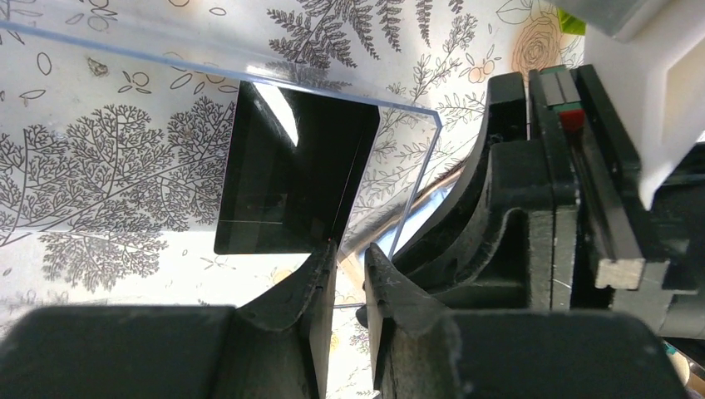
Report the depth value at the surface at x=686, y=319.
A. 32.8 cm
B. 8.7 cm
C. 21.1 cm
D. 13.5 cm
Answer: B.
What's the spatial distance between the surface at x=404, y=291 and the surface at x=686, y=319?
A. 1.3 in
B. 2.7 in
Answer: B.
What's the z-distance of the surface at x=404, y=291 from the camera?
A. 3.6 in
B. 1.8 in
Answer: A.
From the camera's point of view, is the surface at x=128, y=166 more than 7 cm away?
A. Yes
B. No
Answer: A.
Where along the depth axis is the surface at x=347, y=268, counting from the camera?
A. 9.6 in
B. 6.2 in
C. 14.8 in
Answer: A.
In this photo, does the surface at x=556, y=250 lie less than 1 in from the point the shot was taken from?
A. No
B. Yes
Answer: A.
